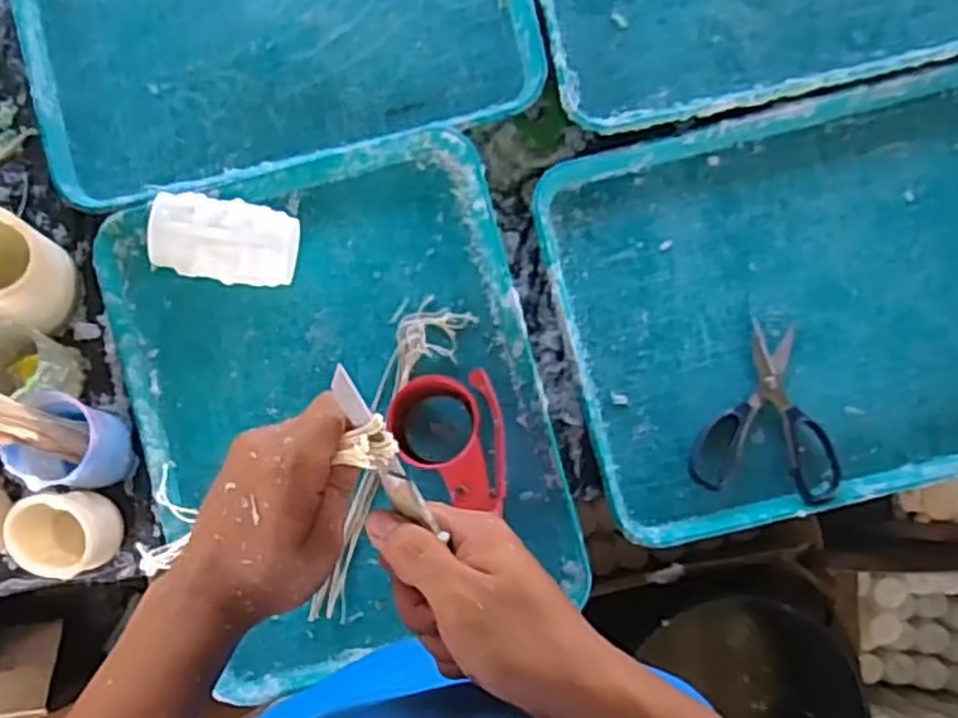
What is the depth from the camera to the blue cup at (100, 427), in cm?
65.9
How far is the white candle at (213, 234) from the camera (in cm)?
67.9
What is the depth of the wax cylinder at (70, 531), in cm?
66.0
